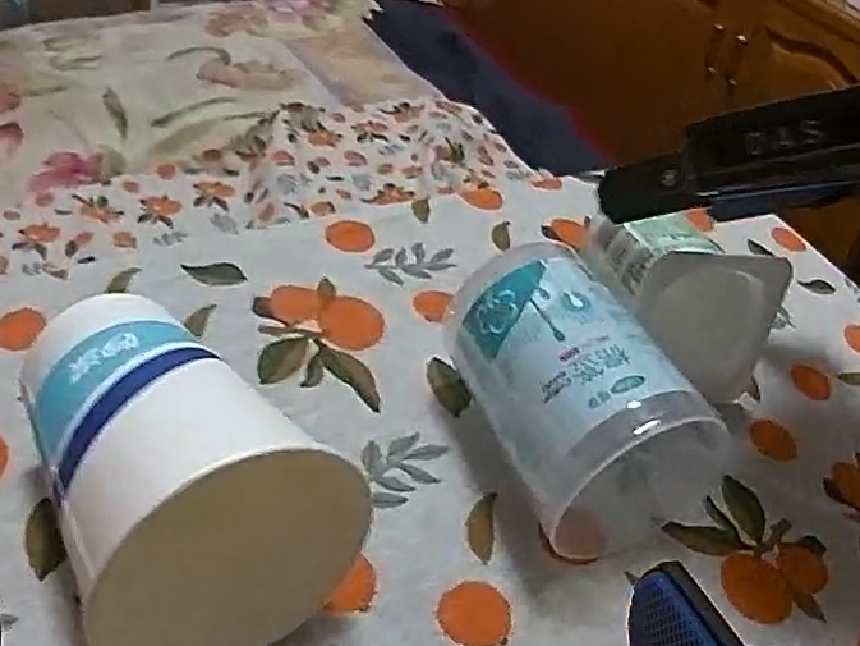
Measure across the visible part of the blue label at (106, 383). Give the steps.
Physical size ≈ 4.7 cm
Edges: (37, 446), (174, 322)
Size in the image = sqrt((174 - 37)^2 + (446 - 322)^2) = 185 px
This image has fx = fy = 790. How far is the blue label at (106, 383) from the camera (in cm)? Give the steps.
Depth = focal length * physical size / size in the image = 790 * 4.7 / 185 = 20.1 cm
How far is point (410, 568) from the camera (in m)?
0.212
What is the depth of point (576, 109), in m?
1.674
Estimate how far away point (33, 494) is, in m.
0.220
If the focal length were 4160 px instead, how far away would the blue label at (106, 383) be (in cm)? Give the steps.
Depth = focal length * physical size / size in the image = 4160 * 4.7 / 185 = 105.7 cm
